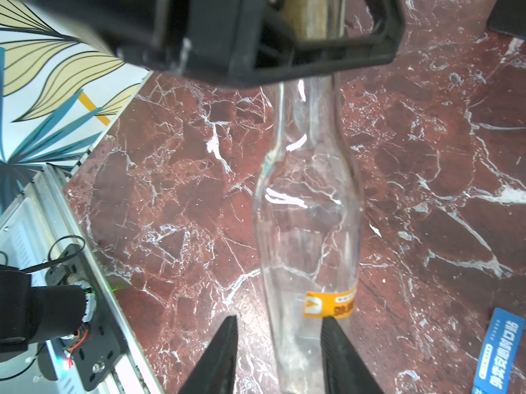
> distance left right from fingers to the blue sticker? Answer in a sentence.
The side-to-side move that centers the gripper on the blue sticker is 18.4 cm right.
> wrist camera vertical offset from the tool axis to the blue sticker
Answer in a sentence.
Viewed through the wrist-mounted camera, the blue sticker is displaced vertically from the gripper's boresight by 10.1 cm down.
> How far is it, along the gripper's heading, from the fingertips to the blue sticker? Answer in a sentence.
In the pointing direction, the distance still to close between the jaws and the blue sticker is 5.8 cm.
